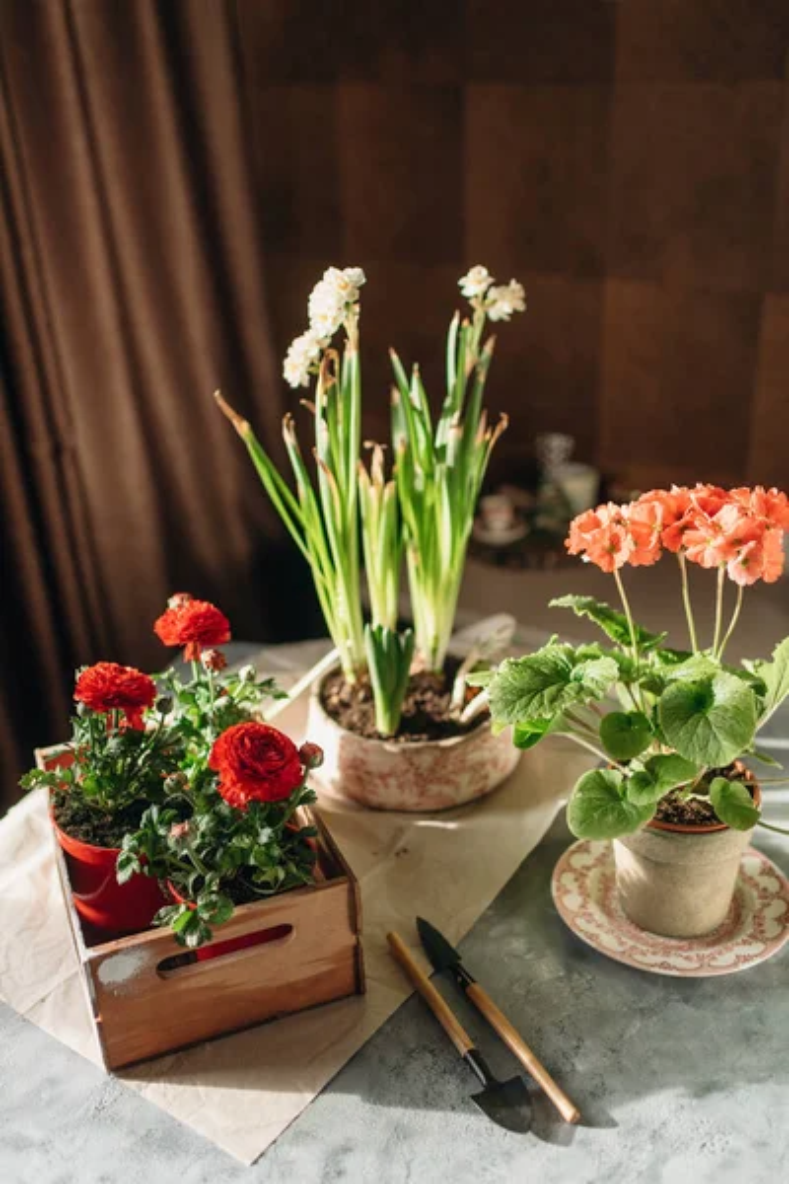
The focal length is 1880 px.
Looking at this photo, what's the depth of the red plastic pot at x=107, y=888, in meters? Approx. 1.433 meters.
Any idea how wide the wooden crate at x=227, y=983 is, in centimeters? Approx. 21.2 centimeters.
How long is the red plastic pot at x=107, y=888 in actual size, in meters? Approx. 0.108 meters.
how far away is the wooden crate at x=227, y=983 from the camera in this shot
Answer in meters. Approx. 1.418 meters.
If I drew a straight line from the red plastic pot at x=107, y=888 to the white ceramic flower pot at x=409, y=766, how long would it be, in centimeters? Approx. 31.8 centimeters.
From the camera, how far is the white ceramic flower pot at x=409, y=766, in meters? Approx. 1.638 meters.
